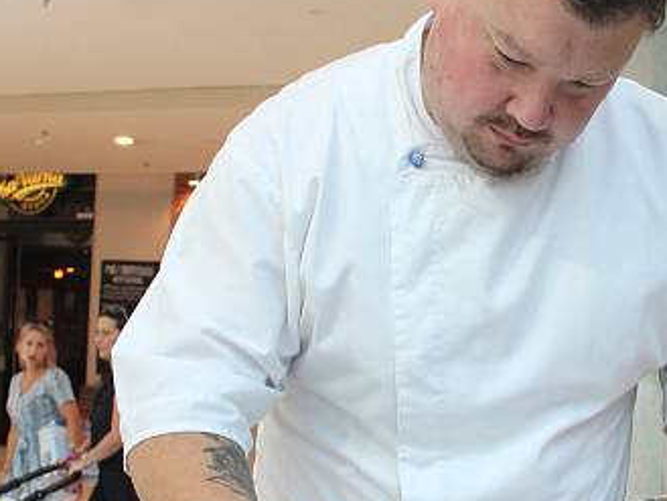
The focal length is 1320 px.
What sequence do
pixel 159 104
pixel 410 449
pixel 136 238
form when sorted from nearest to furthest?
1. pixel 410 449
2. pixel 159 104
3. pixel 136 238

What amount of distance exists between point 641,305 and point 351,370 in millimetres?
341

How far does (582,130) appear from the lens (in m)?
1.43

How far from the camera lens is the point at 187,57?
878 cm

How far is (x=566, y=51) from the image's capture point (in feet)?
4.04

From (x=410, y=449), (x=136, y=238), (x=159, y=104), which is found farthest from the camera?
(x=136, y=238)

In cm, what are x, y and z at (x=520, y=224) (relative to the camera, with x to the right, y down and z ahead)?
(21, -3, 149)

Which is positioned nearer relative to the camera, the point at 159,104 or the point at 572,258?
the point at 572,258

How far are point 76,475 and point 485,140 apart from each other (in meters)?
3.83

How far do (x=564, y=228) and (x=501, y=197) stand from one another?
3.1 inches

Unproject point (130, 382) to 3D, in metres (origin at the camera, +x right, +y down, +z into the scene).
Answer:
(-0.22, 0.14, 1.43)

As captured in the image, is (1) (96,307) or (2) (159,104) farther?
(1) (96,307)

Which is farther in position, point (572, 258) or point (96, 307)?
point (96, 307)

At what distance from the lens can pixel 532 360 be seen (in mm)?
1454

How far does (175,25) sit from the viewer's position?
7874 mm

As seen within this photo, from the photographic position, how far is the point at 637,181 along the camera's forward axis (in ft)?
5.07

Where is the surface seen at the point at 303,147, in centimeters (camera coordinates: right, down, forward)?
(-3, -12, 151)

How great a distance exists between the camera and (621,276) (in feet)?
4.87

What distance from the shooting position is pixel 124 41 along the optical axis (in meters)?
8.39

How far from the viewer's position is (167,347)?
143cm

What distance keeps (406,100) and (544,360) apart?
0.34 m

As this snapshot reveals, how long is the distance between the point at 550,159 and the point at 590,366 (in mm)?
240

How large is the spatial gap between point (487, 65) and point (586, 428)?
1.53 ft
